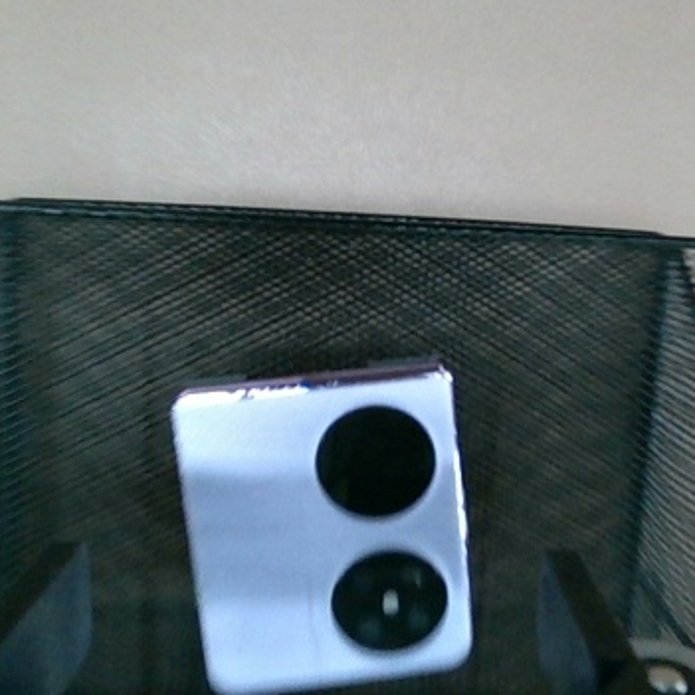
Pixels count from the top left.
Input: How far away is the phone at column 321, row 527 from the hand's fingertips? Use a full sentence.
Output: The phone at column 321, row 527 sits 4 cm from the gripper's fingertips.
